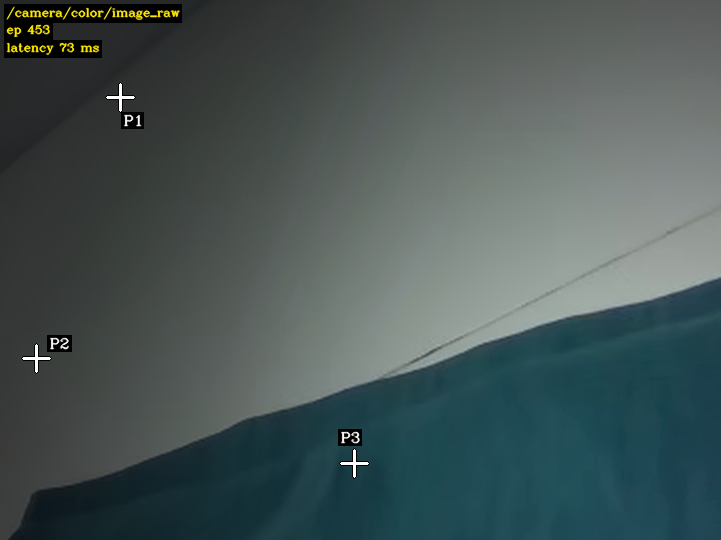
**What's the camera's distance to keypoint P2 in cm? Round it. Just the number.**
86

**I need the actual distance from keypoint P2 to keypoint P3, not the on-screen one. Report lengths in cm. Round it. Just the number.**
42

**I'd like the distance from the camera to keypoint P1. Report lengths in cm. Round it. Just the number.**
113

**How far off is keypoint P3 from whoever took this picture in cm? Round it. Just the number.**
51

